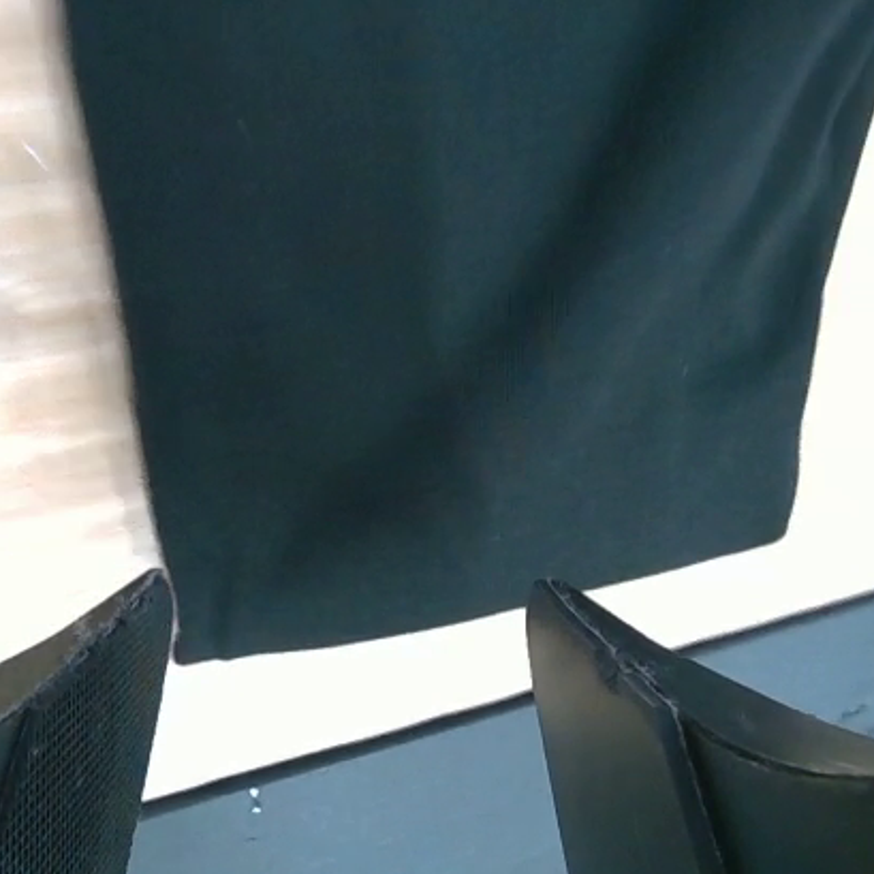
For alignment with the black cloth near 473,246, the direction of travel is right.
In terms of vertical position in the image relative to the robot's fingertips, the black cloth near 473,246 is further up.
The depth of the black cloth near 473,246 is 174 millimetres.
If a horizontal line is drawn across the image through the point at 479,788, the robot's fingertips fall above it.
